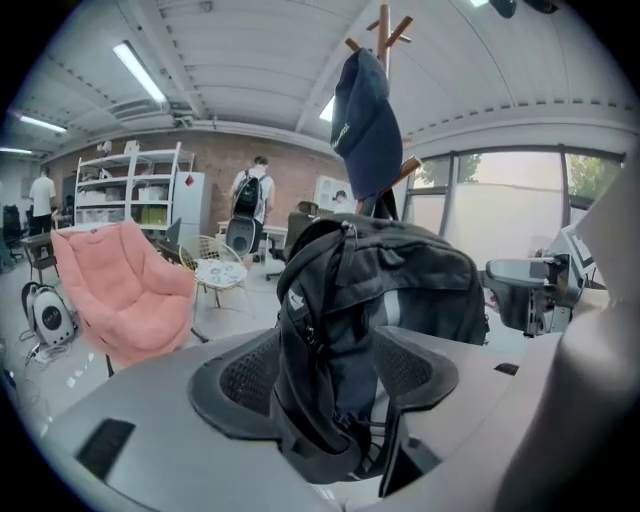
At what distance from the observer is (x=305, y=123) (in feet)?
7.745

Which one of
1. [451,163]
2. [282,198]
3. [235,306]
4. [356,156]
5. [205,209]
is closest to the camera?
[356,156]

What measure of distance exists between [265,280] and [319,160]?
270.9 cm

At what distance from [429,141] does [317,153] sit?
2211mm

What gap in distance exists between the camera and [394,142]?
156 mm

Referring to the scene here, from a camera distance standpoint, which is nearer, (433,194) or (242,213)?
(242,213)

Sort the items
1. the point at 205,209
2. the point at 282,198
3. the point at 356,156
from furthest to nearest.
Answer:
the point at 282,198
the point at 205,209
the point at 356,156

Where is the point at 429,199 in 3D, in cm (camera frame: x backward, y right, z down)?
(-233.6, 191.6, -101.1)

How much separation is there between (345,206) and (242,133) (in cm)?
250.0

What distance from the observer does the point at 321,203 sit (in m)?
3.041

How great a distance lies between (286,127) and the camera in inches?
98.65

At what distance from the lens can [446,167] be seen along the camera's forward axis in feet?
6.294

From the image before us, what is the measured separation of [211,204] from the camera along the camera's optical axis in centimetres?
248.6

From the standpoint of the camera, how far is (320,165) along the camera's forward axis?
304.5 centimetres

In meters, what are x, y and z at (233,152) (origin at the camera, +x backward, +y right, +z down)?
(-2.365, -1.756, -2.003)

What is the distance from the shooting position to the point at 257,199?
1.485 m

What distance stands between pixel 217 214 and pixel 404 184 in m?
3.741

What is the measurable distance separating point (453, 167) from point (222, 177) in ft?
13.411

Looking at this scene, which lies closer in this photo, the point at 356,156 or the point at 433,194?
the point at 356,156

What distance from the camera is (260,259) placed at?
9.579ft

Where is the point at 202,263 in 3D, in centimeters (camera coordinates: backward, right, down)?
(-102.6, -97.1, 6.7)

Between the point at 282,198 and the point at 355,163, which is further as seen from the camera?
the point at 282,198

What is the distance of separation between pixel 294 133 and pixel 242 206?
6.389 feet
